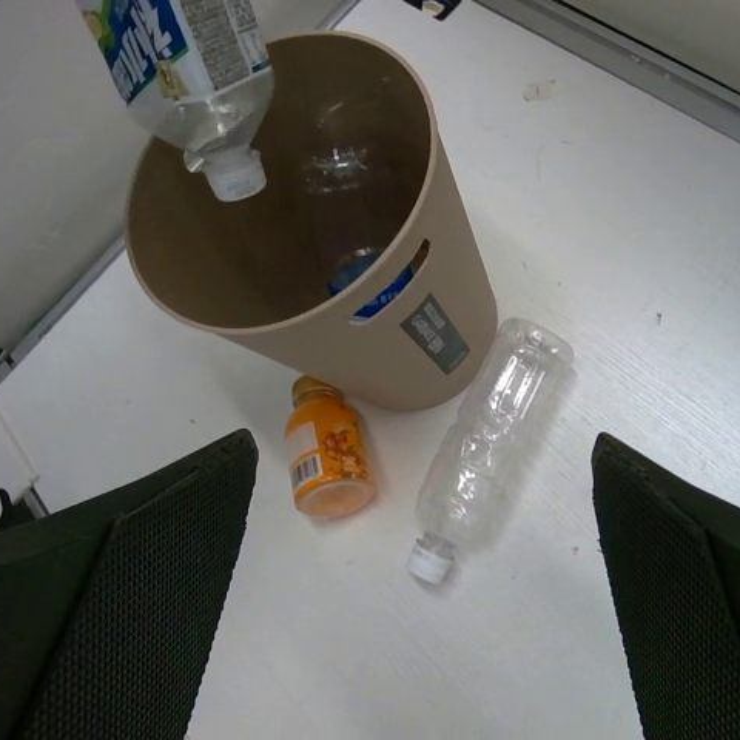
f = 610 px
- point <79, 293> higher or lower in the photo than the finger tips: higher
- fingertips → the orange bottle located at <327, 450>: 33.6 centimeters
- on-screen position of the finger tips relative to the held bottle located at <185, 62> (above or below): below
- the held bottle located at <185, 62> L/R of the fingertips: left
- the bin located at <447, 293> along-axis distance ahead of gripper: 20.1 centimeters
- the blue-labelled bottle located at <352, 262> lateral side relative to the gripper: left
